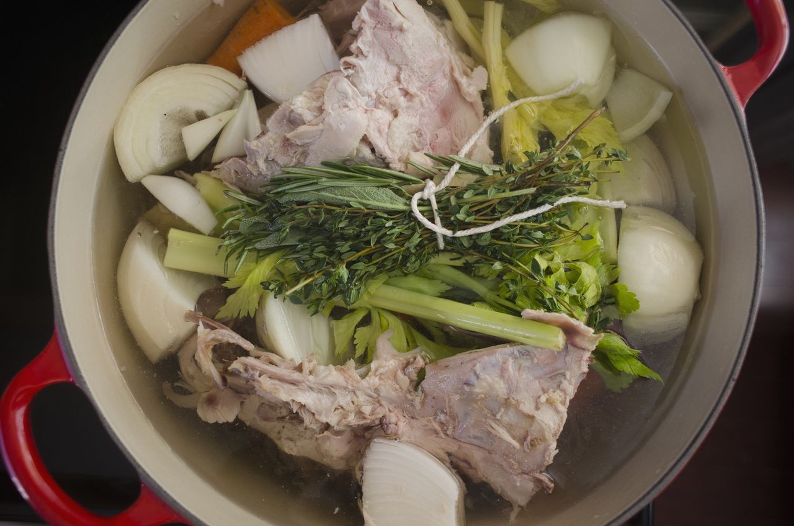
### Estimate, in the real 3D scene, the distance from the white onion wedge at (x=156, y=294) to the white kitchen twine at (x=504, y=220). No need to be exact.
roughly 6 in

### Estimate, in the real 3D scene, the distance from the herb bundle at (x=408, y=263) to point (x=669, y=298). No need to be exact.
roughly 5 in

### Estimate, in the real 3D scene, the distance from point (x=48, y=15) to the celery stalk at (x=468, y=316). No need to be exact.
roughly 11 in

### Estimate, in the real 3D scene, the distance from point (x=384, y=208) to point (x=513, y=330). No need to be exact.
roughly 3 in

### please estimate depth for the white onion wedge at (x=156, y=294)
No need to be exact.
roughly 14 in

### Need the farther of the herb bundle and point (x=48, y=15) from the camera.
point (x=48, y=15)

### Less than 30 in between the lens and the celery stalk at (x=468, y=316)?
yes

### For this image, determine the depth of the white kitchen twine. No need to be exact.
roughly 12 in

